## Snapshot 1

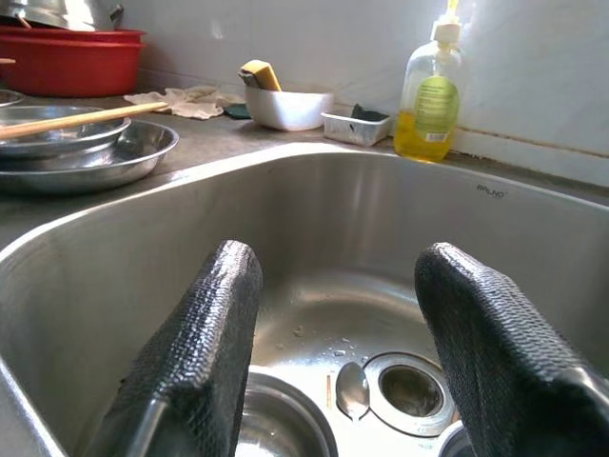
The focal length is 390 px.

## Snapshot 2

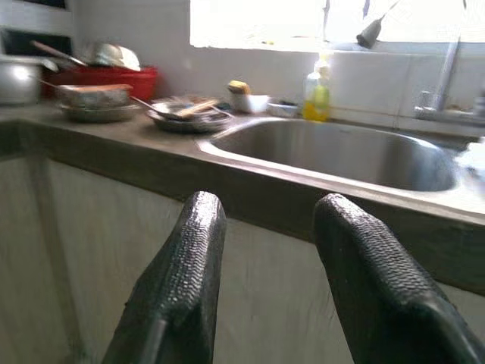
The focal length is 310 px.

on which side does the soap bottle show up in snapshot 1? Right
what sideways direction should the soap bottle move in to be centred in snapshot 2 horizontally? Left
